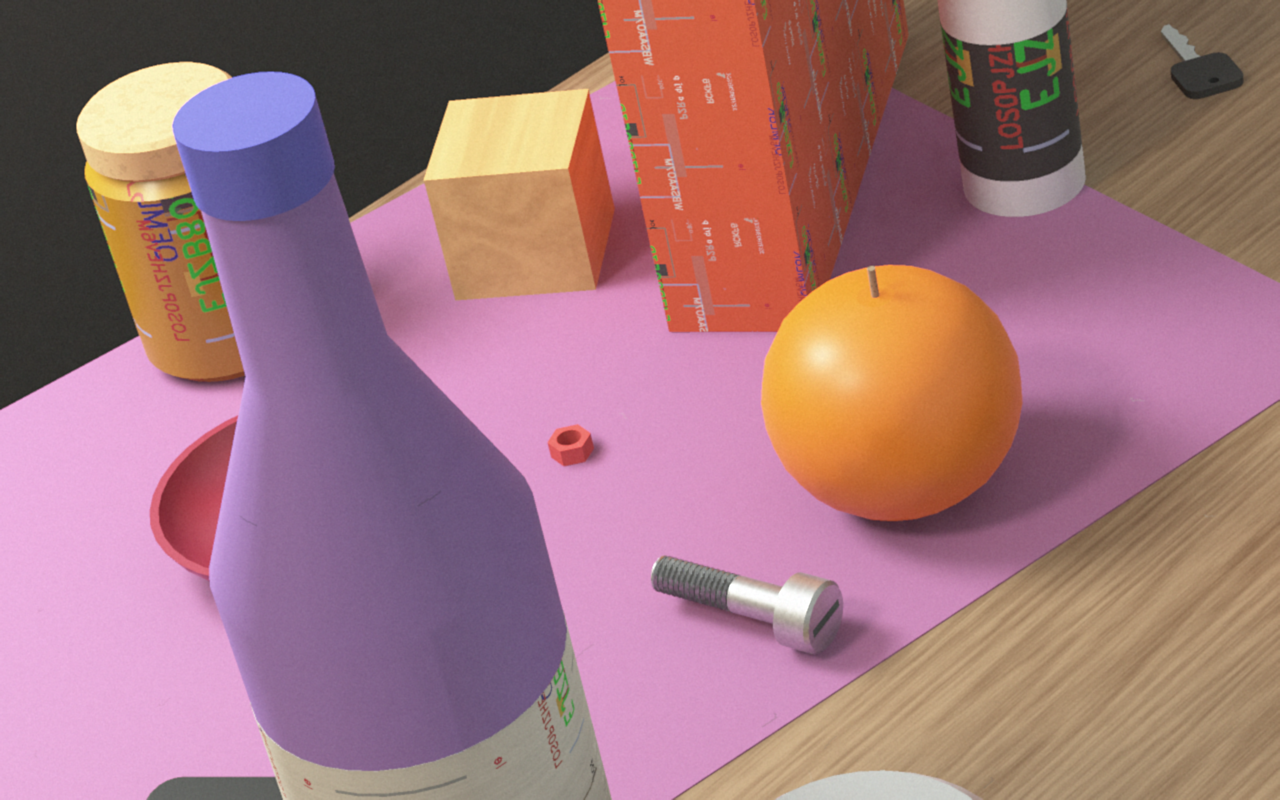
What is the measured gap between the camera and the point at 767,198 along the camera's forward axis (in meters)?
1.010

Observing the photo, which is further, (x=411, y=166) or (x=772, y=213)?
(x=411, y=166)

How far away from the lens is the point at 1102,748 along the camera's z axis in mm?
857

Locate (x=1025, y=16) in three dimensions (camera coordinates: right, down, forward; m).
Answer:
(0.131, -0.130, 1.027)

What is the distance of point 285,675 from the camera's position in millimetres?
669

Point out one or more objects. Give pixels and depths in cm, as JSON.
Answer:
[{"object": "key", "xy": [1201, 69], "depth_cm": 112.6}, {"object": "cube", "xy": [520, 195], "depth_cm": 106.5}]

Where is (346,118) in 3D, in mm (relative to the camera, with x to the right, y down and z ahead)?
(-156, -149, 1605)

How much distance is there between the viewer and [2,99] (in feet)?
4.766

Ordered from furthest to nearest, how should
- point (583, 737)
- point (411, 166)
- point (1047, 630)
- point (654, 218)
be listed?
point (411, 166) → point (654, 218) → point (1047, 630) → point (583, 737)

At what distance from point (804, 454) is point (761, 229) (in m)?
0.122

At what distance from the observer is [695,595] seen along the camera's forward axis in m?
0.922

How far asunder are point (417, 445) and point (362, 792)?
8.5 centimetres

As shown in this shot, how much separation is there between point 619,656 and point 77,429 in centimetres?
25.4

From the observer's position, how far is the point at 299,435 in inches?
25.50

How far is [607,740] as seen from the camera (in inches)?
35.25

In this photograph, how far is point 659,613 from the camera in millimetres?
937

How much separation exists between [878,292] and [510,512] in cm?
27.2

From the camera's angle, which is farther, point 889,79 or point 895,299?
point 889,79
